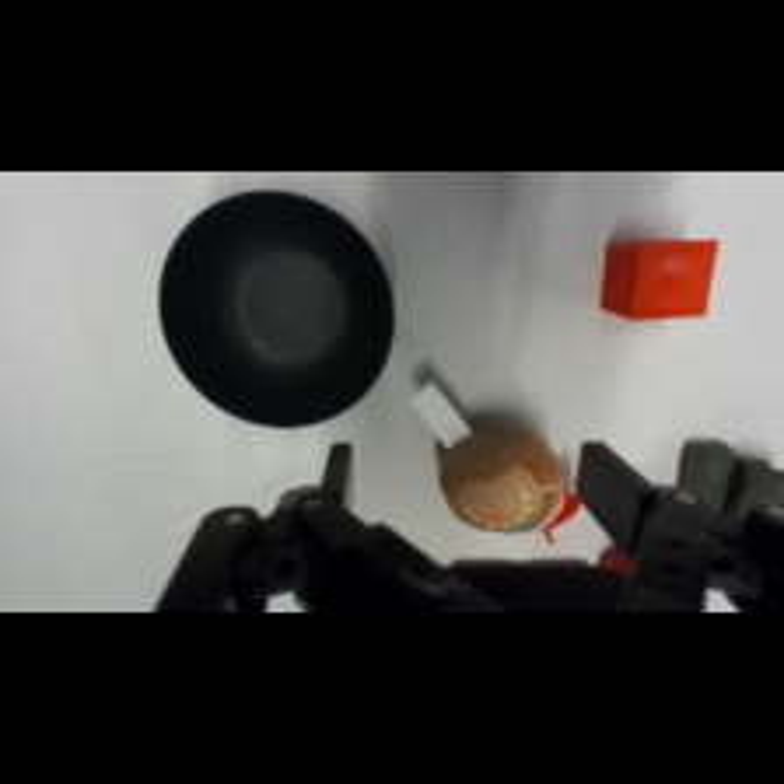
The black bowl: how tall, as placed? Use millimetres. 60 millimetres
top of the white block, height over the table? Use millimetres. 40 millimetres
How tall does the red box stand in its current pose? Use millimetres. 51 millimetres
